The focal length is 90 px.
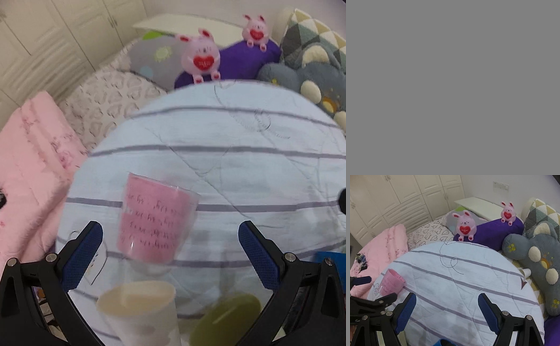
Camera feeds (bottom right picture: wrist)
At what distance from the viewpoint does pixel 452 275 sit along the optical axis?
0.23 meters

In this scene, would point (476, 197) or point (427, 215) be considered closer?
point (476, 197)

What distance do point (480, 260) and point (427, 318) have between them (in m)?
0.19

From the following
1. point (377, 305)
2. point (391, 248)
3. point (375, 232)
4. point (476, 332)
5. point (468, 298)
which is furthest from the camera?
point (375, 232)

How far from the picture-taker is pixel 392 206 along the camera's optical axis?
1.18m

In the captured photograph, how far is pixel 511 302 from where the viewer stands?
15.8 cm

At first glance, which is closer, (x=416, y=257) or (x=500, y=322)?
(x=500, y=322)

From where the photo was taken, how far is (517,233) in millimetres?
559

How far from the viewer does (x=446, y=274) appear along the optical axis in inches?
9.10

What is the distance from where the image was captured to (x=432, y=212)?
1.62m

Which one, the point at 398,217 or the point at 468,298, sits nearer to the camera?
the point at 468,298

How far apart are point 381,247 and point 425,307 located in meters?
0.95

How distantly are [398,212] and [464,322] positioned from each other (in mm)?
1834

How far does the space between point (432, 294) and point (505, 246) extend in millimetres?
562

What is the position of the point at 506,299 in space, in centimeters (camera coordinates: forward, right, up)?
(16.6, 11.1, -7.8)

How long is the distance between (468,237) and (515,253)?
1.078 ft

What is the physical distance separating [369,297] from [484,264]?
410 mm

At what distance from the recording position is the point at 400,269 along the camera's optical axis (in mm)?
271

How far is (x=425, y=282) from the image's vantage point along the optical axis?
0.23m

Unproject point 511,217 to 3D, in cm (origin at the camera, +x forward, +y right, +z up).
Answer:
(51.5, 39.4, 30.4)

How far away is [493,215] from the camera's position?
0.85 metres

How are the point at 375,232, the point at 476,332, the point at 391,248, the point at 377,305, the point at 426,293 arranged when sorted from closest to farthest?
the point at 377,305 → the point at 476,332 → the point at 426,293 → the point at 391,248 → the point at 375,232

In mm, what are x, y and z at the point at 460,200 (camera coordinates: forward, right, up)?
(1316, 105, 979)
